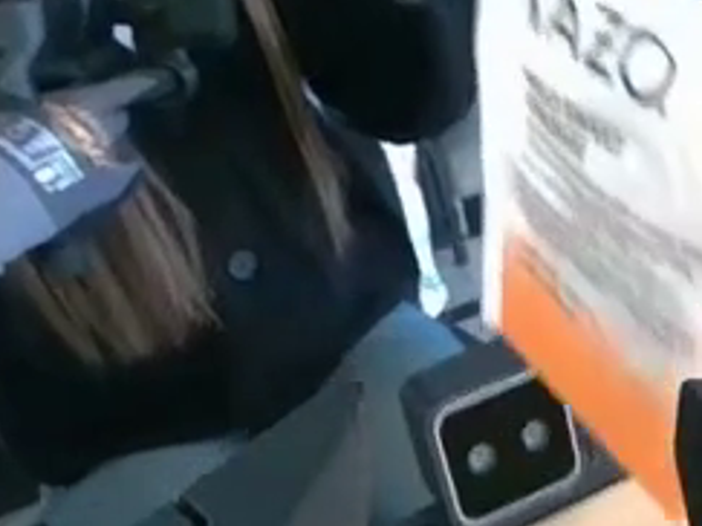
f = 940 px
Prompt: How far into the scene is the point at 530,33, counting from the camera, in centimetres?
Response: 15.3cm

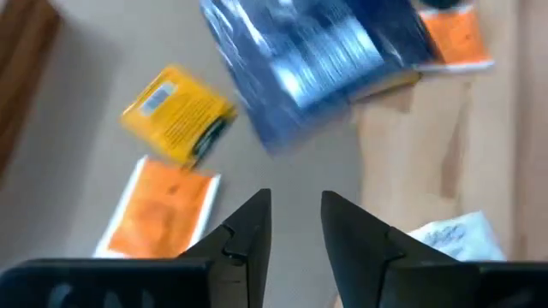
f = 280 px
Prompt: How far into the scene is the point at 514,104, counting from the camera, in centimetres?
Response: 25.2cm

